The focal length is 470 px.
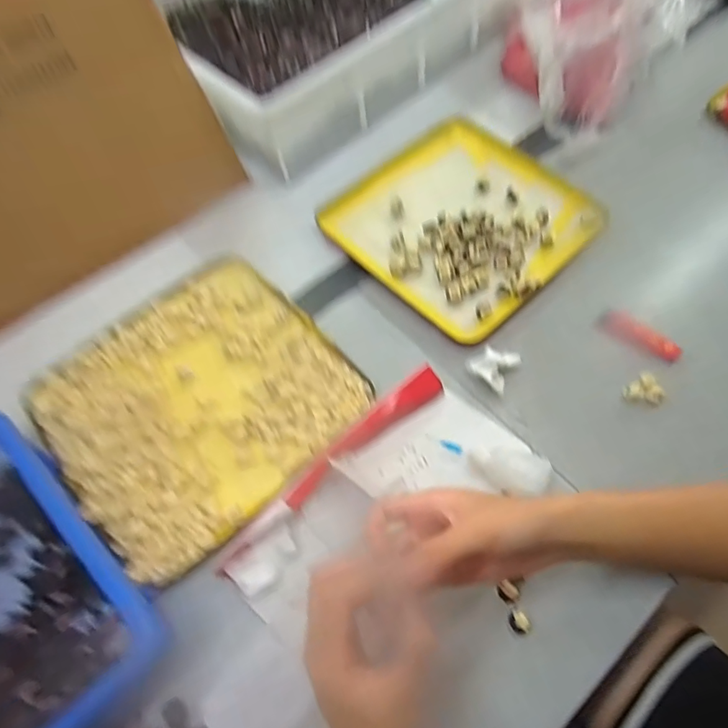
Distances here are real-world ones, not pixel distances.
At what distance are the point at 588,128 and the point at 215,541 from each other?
0.60 m

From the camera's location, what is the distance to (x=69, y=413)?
0.44 m

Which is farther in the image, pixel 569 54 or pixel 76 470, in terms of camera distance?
pixel 569 54

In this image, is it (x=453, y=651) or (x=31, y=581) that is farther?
(x=31, y=581)

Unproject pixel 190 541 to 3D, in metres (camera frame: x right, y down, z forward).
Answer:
(-0.133, 0.141, 0.377)

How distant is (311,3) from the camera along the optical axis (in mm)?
721

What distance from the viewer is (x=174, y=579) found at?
369 mm

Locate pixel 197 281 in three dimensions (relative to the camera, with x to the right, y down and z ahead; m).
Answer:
(-0.162, -0.081, 0.497)

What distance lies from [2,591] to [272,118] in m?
0.48

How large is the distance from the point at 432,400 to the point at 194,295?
0.26 meters

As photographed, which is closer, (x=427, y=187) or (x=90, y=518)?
(x=90, y=518)

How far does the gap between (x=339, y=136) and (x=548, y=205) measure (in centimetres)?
25.8

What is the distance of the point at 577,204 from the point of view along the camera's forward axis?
499 millimetres

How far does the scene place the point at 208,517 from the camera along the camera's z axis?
1.269ft

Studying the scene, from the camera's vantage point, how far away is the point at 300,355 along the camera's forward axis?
0.45m

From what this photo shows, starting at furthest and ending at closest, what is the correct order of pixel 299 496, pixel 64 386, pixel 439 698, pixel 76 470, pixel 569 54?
pixel 569 54 > pixel 64 386 > pixel 76 470 > pixel 299 496 > pixel 439 698

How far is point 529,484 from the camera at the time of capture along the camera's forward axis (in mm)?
357

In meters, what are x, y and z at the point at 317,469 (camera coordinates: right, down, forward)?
(-0.035, 0.088, 0.384)

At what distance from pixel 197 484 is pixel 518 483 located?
26.9 cm

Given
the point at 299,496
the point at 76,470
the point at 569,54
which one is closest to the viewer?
the point at 299,496

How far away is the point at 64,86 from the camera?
45.7 cm

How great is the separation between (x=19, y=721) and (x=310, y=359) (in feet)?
1.06

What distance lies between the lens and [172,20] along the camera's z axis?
66.7 centimetres
